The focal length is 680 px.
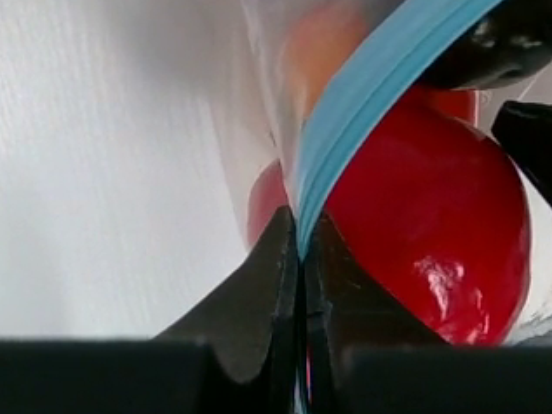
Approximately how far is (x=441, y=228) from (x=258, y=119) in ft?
0.486

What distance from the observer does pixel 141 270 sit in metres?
0.311

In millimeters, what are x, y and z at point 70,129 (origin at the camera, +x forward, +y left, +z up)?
(267, 80, 31)

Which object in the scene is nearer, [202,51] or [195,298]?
[202,51]

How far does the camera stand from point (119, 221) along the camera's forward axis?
29.5cm

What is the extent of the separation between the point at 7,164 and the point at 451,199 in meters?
0.184

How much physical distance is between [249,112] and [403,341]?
21.2 centimetres

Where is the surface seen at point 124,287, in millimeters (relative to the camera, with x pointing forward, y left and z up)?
(313, 67, -36)

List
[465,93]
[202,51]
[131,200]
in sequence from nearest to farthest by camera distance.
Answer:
[465,93] → [202,51] → [131,200]

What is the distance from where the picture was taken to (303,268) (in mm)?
111

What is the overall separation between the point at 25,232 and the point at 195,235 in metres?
0.071

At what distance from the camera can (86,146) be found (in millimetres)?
273

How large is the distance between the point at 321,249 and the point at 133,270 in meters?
0.206

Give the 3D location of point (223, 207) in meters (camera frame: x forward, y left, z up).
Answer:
(0.305, 0.023, 0.000)

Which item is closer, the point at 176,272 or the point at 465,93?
the point at 465,93

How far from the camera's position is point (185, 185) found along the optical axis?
0.294 m

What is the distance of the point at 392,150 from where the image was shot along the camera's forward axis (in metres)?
0.155

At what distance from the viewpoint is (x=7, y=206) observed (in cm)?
27.7

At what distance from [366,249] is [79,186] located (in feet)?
0.548

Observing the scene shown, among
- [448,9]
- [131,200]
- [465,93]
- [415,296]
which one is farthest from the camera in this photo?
[131,200]

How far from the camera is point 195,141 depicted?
0.284 meters

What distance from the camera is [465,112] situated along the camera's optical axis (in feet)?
0.602

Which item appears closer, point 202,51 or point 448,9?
point 448,9
